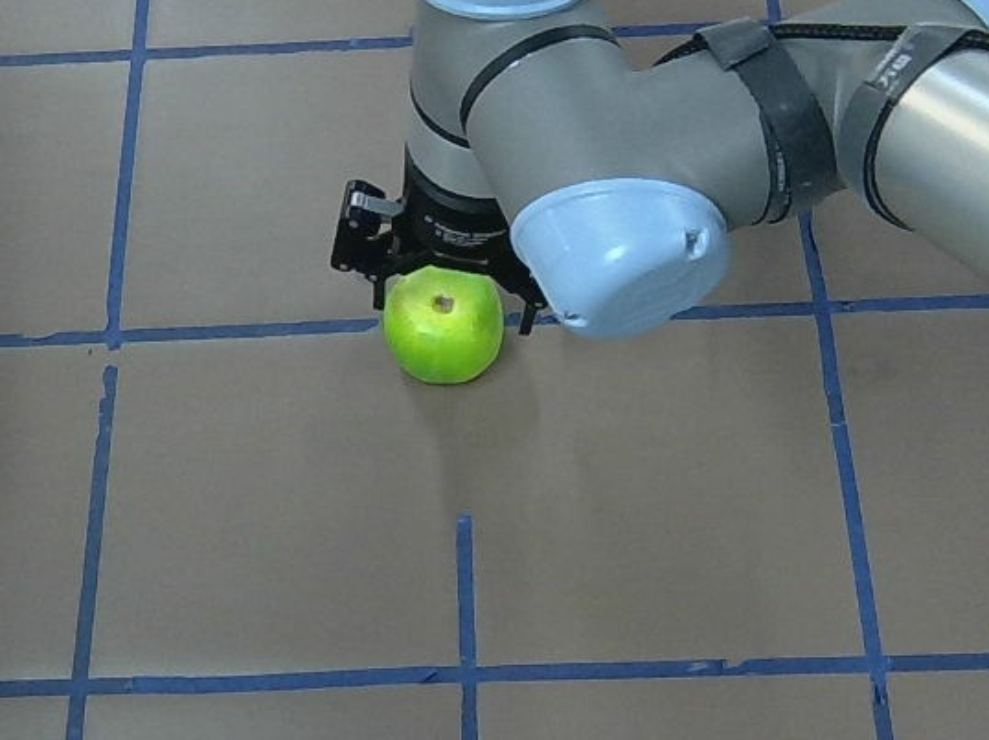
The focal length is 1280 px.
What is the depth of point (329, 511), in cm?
83.2
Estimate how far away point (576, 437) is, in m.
0.842
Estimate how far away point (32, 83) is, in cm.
98.8
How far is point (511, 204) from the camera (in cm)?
52.3
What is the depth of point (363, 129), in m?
0.952
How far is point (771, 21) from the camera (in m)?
0.973
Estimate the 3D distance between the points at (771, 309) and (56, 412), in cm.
49.1
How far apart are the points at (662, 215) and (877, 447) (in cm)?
41.9
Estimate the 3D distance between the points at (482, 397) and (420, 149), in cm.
26.6
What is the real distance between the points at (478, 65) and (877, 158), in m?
0.163
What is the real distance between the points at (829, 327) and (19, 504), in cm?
55.5
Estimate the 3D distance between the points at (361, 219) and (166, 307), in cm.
23.9
